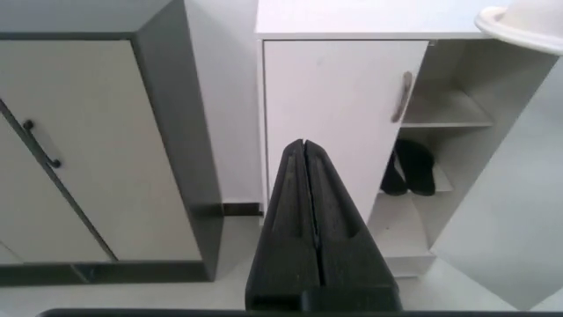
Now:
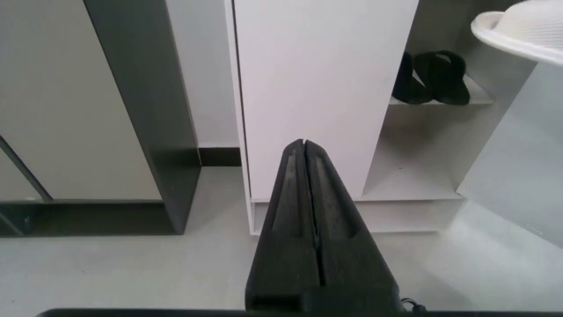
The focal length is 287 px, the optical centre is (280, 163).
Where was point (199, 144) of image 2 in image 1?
[223, 200]
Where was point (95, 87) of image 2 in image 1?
[165, 197]
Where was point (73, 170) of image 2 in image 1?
[138, 243]
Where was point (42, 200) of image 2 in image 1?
[111, 261]
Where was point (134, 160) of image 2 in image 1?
[185, 236]
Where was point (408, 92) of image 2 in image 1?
[390, 183]
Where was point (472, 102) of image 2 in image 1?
[438, 190]
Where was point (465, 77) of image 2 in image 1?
[436, 164]
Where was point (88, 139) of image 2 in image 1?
[153, 225]
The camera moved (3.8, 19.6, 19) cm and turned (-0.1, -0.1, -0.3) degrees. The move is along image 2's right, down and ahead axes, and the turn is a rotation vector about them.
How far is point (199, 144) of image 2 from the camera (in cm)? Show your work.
Same point in image 1: (223, 200)
Lens distortion: small
Without the rotation = (223, 200) rotated by (0.1, 0.1, 0.3) degrees = (223, 199)
Disparity in y = 199 - 144 = 55 px
Pixels from centre = 199 - 163 = 36 px
Depth = (focal length · move down - pixels from centre · move ahead) / disparity = (287 · 19.6 - 36 · 19) / 55 = (5625.2 - 684) / 55 = 4941.2 / 55 = 89.8 cm
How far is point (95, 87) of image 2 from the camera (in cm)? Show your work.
Same point in image 1: (165, 197)
Lens distortion: small
Without the rotation = (165, 197) rotated by (0.1, 0.1, 0.3) degrees = (165, 196)
Disparity in y = 196 - 87 = 109 px
Pixels from centre = 196 - 163 = 33 px
Depth = (focal length · move down - pixels from centre · move ahead) / disparity = (287 · 19.6 - 33 · 19) / 109 = (5625.2 - 627) / 109 = 4998.2 / 109 = 45.9 cm
